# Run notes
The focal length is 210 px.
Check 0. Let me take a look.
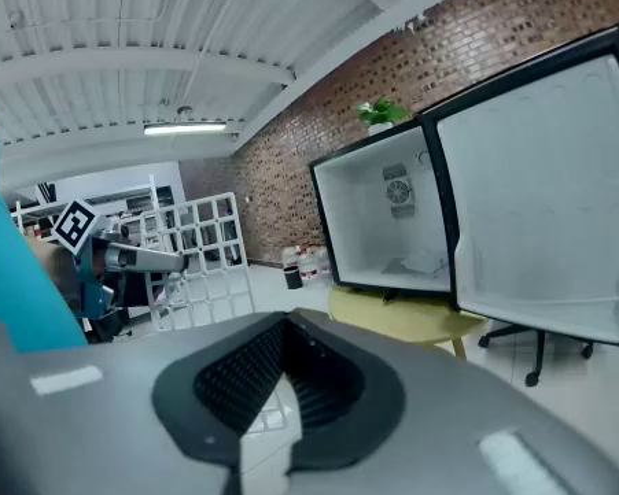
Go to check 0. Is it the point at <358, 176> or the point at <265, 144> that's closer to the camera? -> The point at <358, 176>
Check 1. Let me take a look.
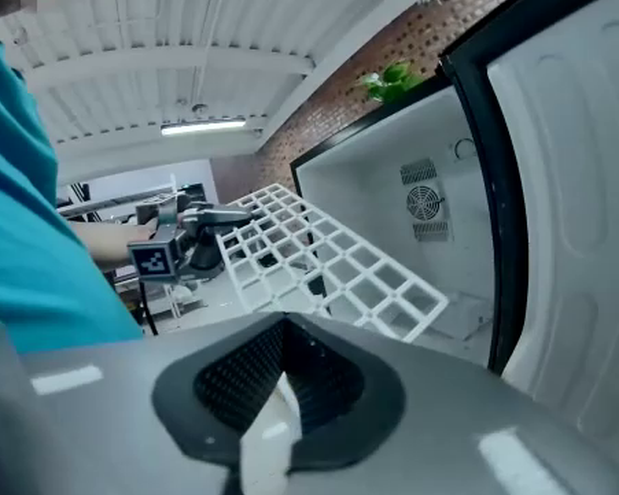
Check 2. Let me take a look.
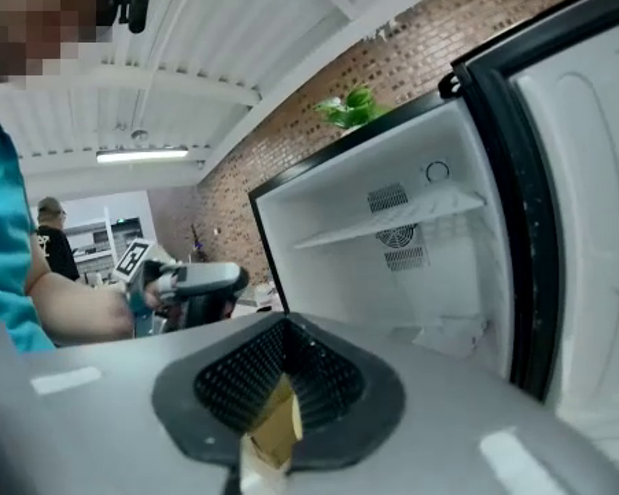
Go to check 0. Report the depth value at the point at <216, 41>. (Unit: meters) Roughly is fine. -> 1.4 metres
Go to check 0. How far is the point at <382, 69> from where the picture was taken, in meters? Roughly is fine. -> 1.6 metres
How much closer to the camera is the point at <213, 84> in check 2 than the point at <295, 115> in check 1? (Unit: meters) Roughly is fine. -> 0.9 metres
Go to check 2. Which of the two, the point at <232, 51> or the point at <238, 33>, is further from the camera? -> The point at <232, 51>
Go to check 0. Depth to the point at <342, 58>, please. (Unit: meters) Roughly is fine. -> 1.8 metres
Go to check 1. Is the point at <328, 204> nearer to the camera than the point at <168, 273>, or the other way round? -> The point at <168, 273>
